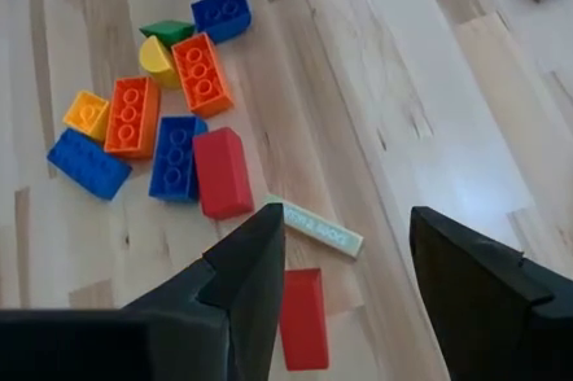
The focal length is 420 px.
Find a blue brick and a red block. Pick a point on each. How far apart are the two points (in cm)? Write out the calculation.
Blue brick: pixel (100, 173), depth ≈ 33.1 cm
Red block: pixel (227, 201), depth ≈ 29.4 cm
Gap in the image plane ≈ 10.9 cm
Depth gap = 33.1 − 29.4 = 3.7 cm
Distance = √(gap in the image plane² + depth gap²) = √(10.9² + 3.7²) = 11.5 cm
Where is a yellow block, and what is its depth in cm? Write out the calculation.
Pixel: (154, 56)
Edges: (143, 44), (178, 87)
Apparent size = √((178 − 143)² + (87 − 44)²) = 55 px
Actual size ≈ 4.4 cm
Depth = focal length × actual size ÷ apparent size = 420 × 4.4 ÷ 55 = 33.6 cm
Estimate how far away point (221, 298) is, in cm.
6.1
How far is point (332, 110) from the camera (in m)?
0.331
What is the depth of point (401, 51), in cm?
33.5
